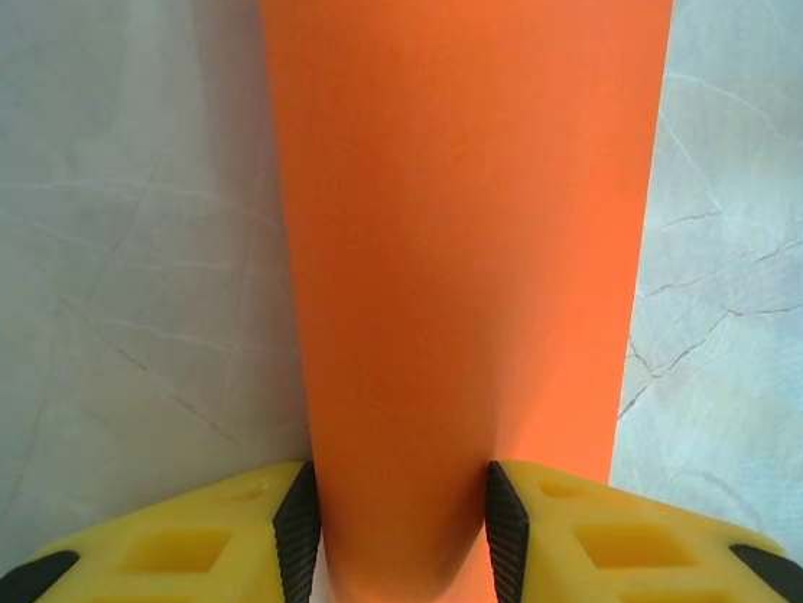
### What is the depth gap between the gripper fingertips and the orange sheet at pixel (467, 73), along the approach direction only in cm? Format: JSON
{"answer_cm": 0.9}

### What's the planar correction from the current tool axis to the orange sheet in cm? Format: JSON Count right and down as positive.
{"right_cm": 0.8, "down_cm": -6.4}

